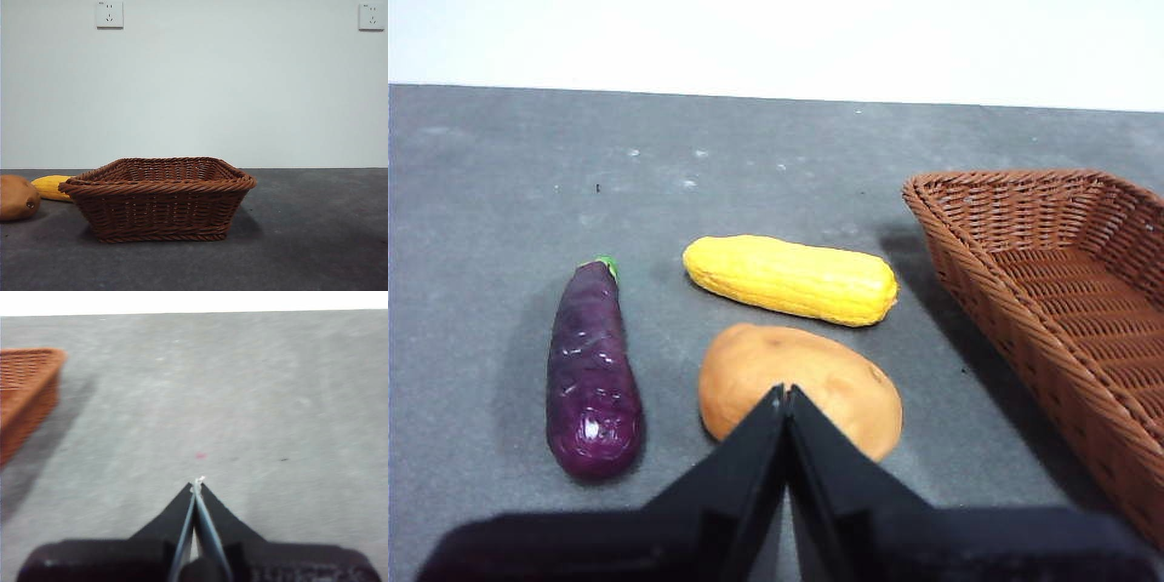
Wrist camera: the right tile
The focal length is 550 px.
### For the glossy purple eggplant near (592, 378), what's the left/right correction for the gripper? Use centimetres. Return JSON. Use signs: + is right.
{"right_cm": -8.4}

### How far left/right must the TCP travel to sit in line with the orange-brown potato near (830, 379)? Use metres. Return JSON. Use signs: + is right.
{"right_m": 0.019}

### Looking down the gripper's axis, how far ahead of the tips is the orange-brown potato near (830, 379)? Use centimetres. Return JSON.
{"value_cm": 8.6}

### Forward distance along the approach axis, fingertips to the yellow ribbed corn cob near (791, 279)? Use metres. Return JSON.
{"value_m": 0.196}

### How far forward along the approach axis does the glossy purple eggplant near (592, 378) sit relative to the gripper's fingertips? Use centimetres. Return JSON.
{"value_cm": 9.9}

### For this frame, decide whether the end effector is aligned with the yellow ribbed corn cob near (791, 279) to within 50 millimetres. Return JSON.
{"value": true}

